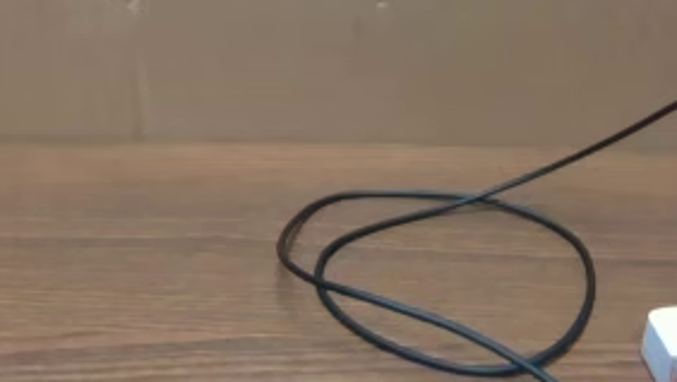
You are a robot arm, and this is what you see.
line length the point at x=675, y=32 to the point at x=231, y=291 (mm)	388
distant one of the point at x=675, y=32, the point at x=231, y=291	point at x=675, y=32
depth reading for the point at x=306, y=260 (mm)	475
3D dist the point at x=130, y=308 to the point at x=306, y=260 (mm)	108
front-most of the point at x=253, y=68, the point at x=644, y=291	point at x=644, y=291
sensor-to-point at x=637, y=263 distance (mm)	475
depth reading for the point at x=130, y=308 (mm)	429
